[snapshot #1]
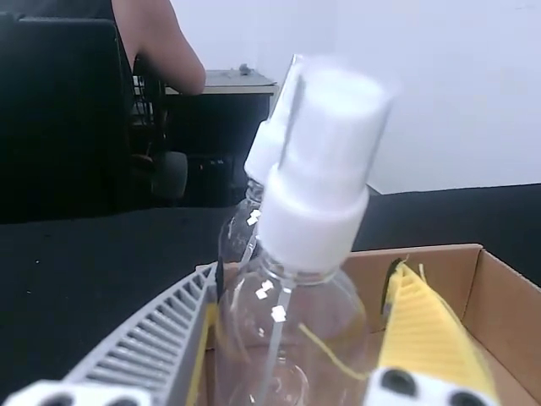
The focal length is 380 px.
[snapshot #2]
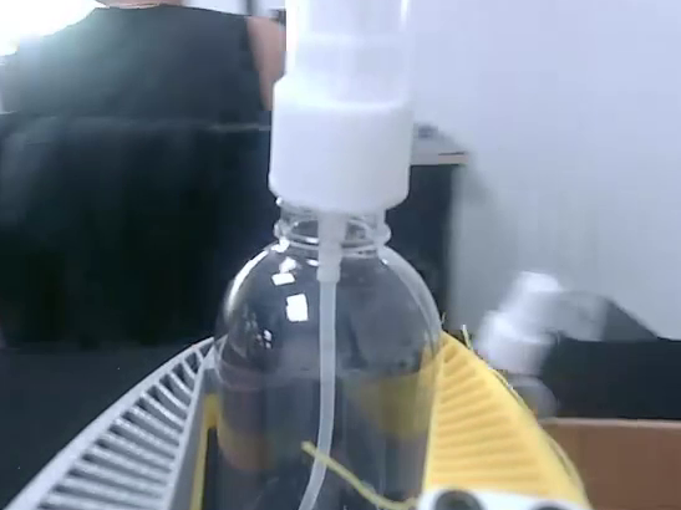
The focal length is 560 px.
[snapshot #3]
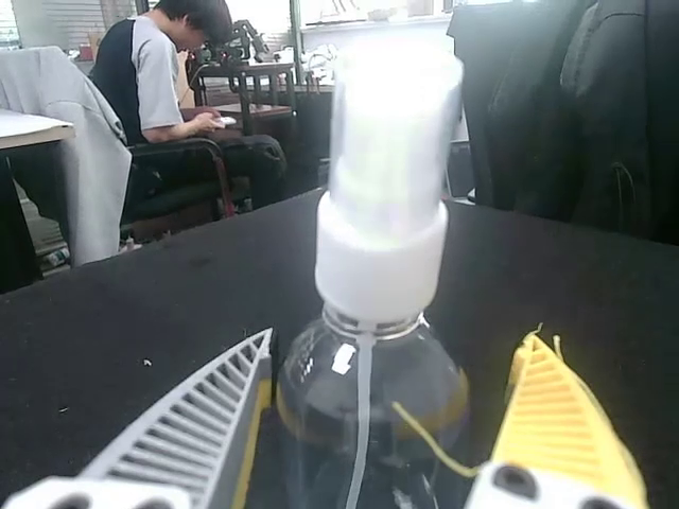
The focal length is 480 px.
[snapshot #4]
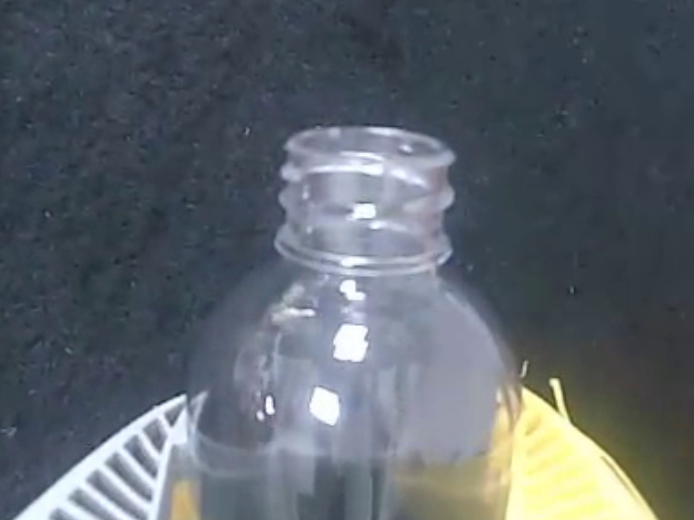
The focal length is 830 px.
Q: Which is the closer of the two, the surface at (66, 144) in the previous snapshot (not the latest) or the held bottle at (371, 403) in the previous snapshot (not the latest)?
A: The held bottle at (371, 403) in the previous snapshot (not the latest)
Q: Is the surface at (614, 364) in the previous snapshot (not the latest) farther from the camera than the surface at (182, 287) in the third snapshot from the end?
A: No
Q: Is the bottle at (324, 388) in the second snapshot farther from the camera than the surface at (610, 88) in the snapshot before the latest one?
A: No
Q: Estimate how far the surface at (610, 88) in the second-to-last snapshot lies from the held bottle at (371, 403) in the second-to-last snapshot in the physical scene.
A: Around 45.5 centimetres
